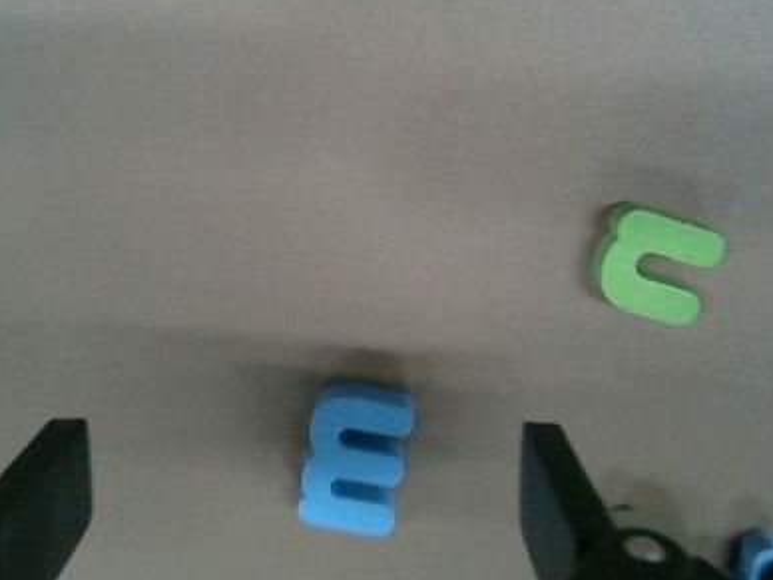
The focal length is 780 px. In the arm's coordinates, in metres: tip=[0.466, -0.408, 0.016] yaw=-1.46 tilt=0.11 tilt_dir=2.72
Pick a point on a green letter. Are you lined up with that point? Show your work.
Green letter: at (624, 270)
Spot straight below the gripper: (314, 423)
Gap right in the picture ≈ 0.070 m
Gap up in the picture ≈ 0.039 m
Picture right, in the arm's axes = (cos(yaw), sin(yaw)) = (cos(-1.46), sin(-1.46)) = (0.111, -0.994)
Picture up, in the arm's axes = (-sin(yaw), cos(yaw)) = (0.994, 0.111)
Move = gap right × picture right + gap up × picture up = 0.070 × (0.111, -0.994) + 0.039 × (0.994, 0.111) = (0.047, -0.065) m
Target = tip + move = (0.466, -0.408) + (0.047, -0.065) = (0.513, -0.473) m
Distance to move = √(0.047² + (-0.065)²) = 0.080 m
Lined up (within 0.02 m)? 0.080 ≥ 0.02, so no
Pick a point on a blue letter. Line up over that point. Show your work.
Blue letter: at (355, 453)
Spot straight below the gripper: (314, 423)
Gap right in the picture ≈ 0.009 m
Gap up in the picture ≈ -0.007 m
Picture right, in the arm's axes = (cos(yaw), sin(yaw)) = (cos(-1.46), sin(-1.46)) = (0.111, -0.994)
Picture up, in the arm's axes = (-sin(yaw), cos(yaw)) = (0.994, 0.111)
Move = gap right × picture right + gap up × picture up = 0.009 × (0.111, -0.994) + (-0.007) × (0.994, 0.111) = (-0.006, -0.010) m
Target = tip + move = (0.466, -0.408) + (-0.006, -0.010) = (0.460, -0.418) m
Distance to move = √((-0.006)² + (-0.010)²) = 0.012 m
Lined up before moving (within 0.02 m)? 0.012 < 0.02, so yes
